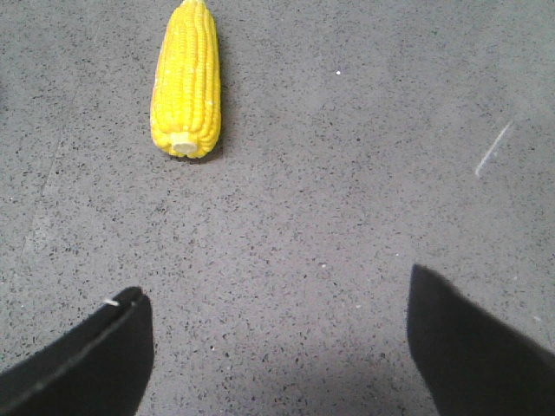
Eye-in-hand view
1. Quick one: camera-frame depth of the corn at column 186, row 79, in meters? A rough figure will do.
0.32
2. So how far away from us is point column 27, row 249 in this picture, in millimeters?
283
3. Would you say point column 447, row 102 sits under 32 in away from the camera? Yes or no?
yes
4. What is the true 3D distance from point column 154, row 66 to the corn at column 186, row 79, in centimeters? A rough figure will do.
9
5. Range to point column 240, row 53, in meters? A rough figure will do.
0.41
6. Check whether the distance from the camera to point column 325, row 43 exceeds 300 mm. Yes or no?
yes
